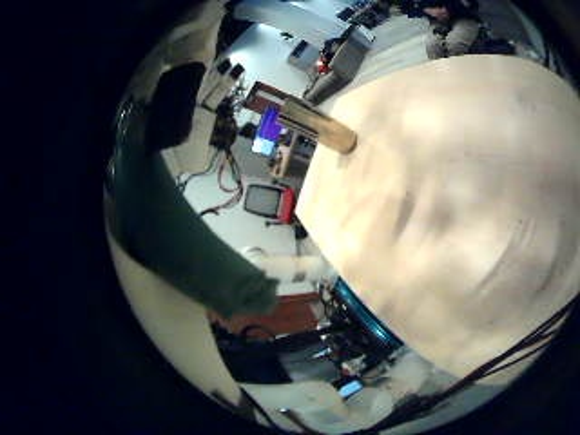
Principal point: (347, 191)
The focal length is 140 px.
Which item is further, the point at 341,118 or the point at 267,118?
the point at 267,118

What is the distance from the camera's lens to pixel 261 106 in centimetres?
295.8

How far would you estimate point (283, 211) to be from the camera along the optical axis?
1766mm

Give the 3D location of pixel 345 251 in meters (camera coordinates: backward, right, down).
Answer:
(-0.398, -0.010, 0.183)

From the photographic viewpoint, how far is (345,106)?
25.20 inches

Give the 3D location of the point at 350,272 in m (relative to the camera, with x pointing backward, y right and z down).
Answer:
(-0.359, 0.007, 0.236)

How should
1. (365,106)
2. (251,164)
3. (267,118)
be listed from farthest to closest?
(251,164)
(267,118)
(365,106)

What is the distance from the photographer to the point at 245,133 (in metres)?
2.435

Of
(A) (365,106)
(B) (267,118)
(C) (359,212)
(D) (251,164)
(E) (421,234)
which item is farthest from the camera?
(D) (251,164)

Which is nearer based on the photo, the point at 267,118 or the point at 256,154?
the point at 267,118

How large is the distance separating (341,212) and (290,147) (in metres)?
1.132

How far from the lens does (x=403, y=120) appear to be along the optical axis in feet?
1.133

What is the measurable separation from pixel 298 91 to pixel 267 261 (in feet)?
14.776

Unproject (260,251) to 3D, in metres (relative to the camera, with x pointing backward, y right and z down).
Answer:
(-0.382, -0.295, 0.199)

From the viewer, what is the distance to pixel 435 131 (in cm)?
26.6

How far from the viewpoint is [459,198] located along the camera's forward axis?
0.680ft

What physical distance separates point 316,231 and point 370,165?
0.353m

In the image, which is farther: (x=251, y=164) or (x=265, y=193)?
(x=251, y=164)

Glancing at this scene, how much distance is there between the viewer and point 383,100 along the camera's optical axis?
1.404 feet

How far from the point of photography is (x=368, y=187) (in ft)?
1.278

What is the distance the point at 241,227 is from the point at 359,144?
2099 mm

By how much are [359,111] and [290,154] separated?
3.278ft

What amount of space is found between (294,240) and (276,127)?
1863 mm
